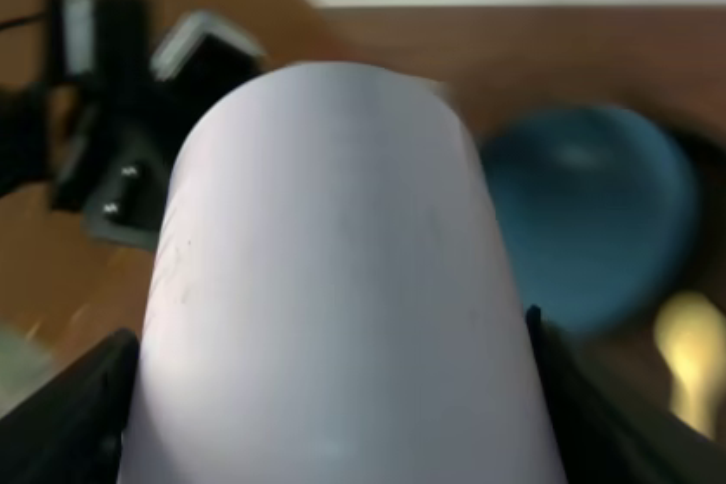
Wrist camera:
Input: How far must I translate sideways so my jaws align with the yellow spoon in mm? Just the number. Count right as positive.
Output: +221
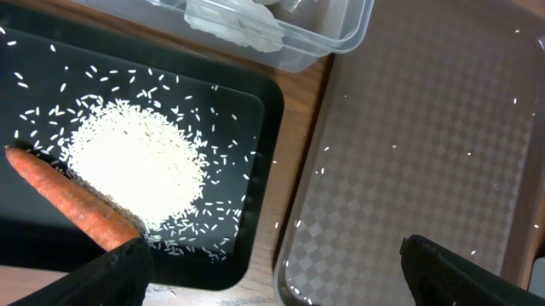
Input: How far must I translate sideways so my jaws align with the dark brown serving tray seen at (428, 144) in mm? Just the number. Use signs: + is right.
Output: +178
